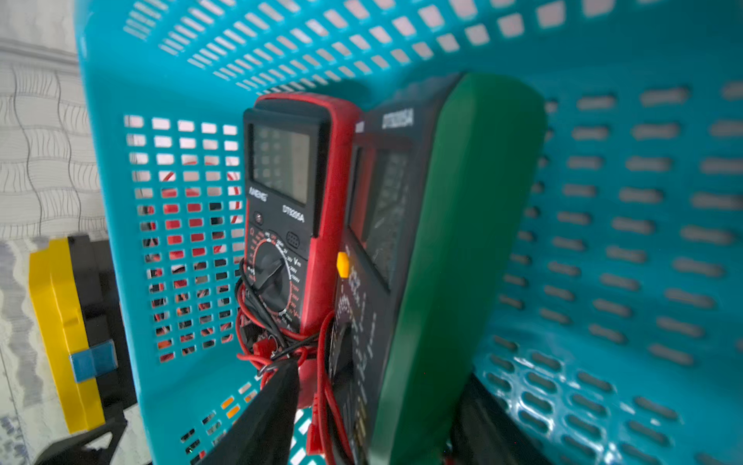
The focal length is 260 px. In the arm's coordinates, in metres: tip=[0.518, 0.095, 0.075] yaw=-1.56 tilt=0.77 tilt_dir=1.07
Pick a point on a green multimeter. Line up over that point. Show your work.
Green multimeter: pixel (411, 249)
Going straight down, the gripper lands at: (368, 377)
Offset right in the image ≈ 0.025 m
Offset up in the image ≈ 0.050 m
Image right, in the arm's axes = (cos(yaw), sin(yaw)) = (cos(-1.56), sin(-1.56)) = (0.011, -1.000)
Image up, in the arm's axes = (-sin(yaw), cos(yaw)) = (1.000, 0.011)
Move = offset right × image right + offset up × image up = 0.025 × (0.011, -1.000) + 0.050 × (1.000, 0.011) = (0.050, -0.024) m
Goal = tip + move = (0.518, 0.095) + (0.050, -0.024) = (0.568, 0.071) m
Length of the move = √(0.050² + (-0.024)²) = 0.055 m
Lined up to begin with (within 0.02 m)? 0.055 ≥ 0.02, so no
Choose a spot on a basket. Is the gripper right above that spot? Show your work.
Basket: pixel (610, 357)
Going straight down, the gripper lands at: (368, 377)
Offset right in the image ≈ 0.067 m
Offset up in the image ≈ 0.008 m
Image right, in the arm's axes = (cos(yaw), sin(yaw)) = (cos(-1.56), sin(-1.56)) = (0.011, -1.000)
Image up, in the arm's axes = (-sin(yaw), cos(yaw)) = (1.000, 0.011)
Move = offset right × image right + offset up × image up = 0.067 × (0.011, -1.000) + 0.008 × (1.000, 0.011) = (0.009, -0.067) m
Goal = tip + move = (0.518, 0.095) + (0.009, -0.067) = (0.527, 0.028) m
Length of the move = √(0.009² + (-0.067)²) = 0.068 m
Lined up (within 0.02 m)? 0.068 ≥ 0.02, so no
